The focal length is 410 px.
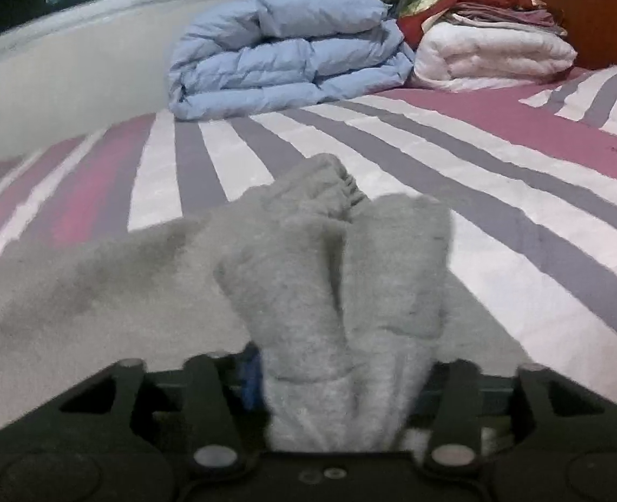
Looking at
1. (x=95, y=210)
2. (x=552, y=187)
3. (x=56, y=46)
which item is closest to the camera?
(x=552, y=187)

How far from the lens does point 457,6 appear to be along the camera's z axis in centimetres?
76.0

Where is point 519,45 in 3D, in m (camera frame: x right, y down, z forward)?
(0.519, -0.519, 0.810)

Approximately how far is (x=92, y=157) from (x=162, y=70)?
3.187 feet

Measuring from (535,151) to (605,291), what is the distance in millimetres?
290

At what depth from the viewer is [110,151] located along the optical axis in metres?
0.68

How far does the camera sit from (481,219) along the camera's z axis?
0.29 m

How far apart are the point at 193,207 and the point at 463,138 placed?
1.145 feet

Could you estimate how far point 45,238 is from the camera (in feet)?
1.22

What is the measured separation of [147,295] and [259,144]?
14.98 inches

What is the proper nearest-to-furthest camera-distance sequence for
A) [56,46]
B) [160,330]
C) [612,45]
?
1. [160,330]
2. [612,45]
3. [56,46]

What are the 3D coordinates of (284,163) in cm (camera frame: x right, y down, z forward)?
(-2.8, -10.0, 45.3)

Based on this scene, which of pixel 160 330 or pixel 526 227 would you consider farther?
pixel 526 227

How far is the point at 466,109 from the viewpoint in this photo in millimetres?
626

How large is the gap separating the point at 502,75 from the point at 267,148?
0.70 metres

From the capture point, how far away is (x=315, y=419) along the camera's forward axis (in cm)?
10.0

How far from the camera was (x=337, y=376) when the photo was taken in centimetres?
10.4

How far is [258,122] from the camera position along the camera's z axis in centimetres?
67.1

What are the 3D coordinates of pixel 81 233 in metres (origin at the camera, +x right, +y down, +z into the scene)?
(-0.232, -0.017, 0.364)

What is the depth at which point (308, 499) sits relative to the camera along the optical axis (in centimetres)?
5.1

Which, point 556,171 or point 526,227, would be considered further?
point 556,171

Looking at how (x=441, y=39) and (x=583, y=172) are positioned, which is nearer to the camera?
(x=583, y=172)

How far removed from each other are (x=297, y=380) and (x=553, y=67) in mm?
1149
